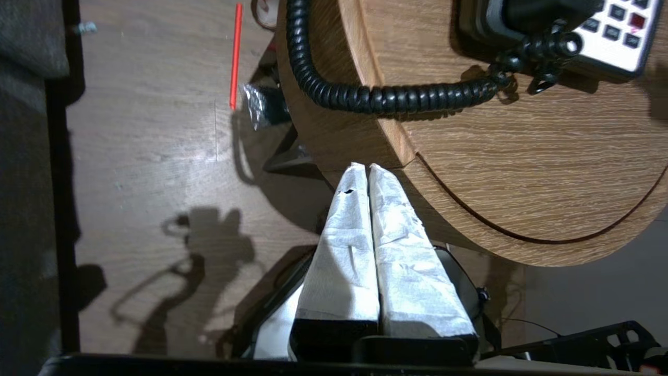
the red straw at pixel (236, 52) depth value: 856 mm
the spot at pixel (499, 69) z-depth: 214 mm
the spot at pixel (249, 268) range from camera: 850 mm
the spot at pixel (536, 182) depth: 263 mm
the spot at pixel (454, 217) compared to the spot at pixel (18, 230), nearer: the spot at pixel (454, 217)
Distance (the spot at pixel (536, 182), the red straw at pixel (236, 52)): 796 mm
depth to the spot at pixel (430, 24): 241 mm
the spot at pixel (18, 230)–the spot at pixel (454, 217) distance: 576 mm
